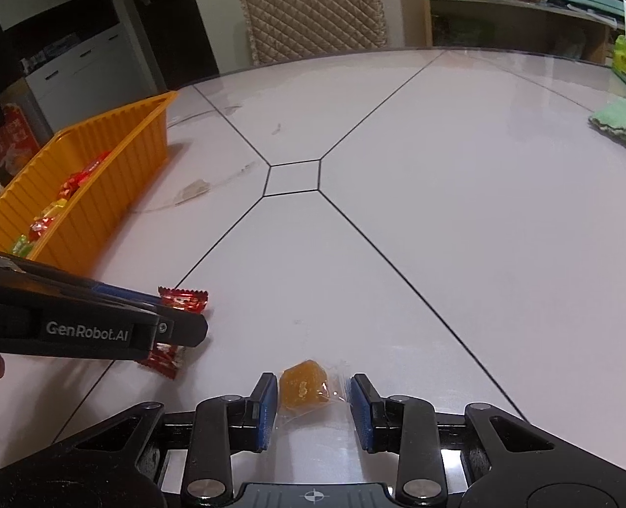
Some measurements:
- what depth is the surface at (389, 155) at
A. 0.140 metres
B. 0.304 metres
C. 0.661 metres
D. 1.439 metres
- B.
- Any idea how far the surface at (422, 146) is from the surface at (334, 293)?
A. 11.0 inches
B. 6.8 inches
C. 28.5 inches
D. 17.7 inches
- B.
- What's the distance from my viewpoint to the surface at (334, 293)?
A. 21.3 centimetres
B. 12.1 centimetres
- A.
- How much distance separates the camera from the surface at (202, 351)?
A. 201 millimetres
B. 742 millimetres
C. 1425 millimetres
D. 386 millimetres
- A.
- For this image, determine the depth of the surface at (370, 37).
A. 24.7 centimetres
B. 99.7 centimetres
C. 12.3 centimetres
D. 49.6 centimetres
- B.
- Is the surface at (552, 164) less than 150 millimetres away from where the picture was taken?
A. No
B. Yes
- A.
